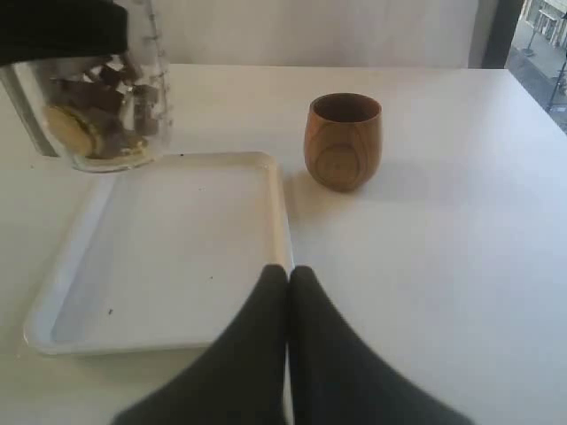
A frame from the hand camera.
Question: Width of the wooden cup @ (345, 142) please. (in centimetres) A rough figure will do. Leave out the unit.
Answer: 8

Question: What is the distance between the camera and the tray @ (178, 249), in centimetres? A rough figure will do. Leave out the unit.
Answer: 38

